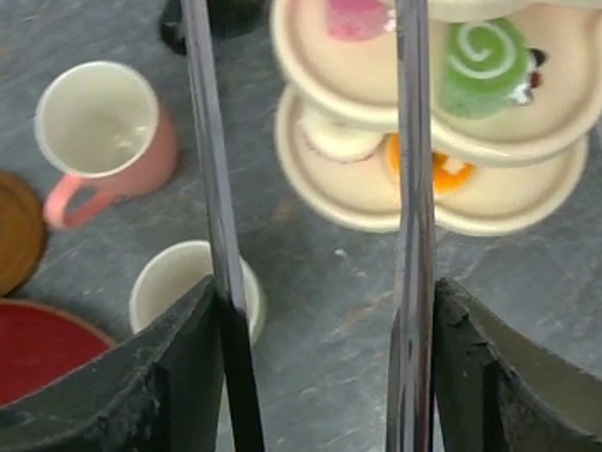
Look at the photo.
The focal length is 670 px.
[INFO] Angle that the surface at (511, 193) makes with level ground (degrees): 3
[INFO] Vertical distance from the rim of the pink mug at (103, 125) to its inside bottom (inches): 4.0
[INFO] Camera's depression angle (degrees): 78
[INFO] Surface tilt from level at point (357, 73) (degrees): 14
